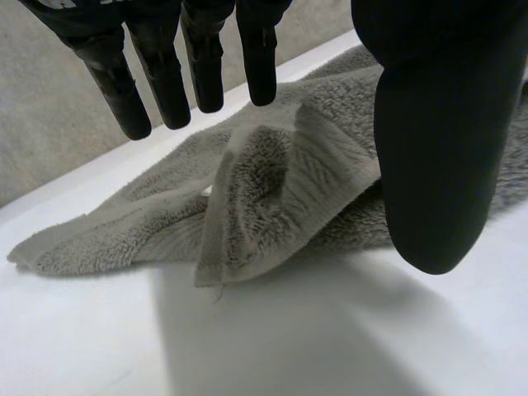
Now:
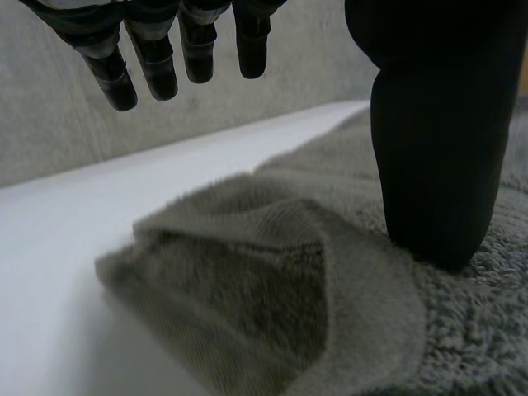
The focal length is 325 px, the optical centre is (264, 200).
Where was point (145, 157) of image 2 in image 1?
[304, 61]
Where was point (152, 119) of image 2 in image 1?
[300, 22]
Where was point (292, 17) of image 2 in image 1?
out of view
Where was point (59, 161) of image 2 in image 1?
[231, 77]
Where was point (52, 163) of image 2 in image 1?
[226, 80]
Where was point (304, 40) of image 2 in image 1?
out of view
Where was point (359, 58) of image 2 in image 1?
out of view
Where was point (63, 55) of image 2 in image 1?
out of view
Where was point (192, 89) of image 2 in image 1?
out of view
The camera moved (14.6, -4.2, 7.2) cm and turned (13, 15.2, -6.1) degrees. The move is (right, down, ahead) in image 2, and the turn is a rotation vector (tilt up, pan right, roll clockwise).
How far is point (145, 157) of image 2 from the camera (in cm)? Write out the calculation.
Same point in image 1: (304, 61)
Lens distortion: small
Without the rotation = (304, 61) rotated by (-13, -15.2, 6.1) degrees = (227, 142)
Shift in x = 227 - 145 = 82 px
Pixels from centre = 227 - 264 = -37 px
Depth = (focal length × move right - pixels from centre × move ahead) / shift = (325 × 14.6 - (-37) × 7.2) / 82 = (4745 - (-266.4)) / 82 = 5011.4 / 82 = 61.1 cm
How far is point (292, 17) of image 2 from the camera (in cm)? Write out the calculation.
Same point in image 1: out of view, so can't triangulate
Depth ≈ 80.2 cm
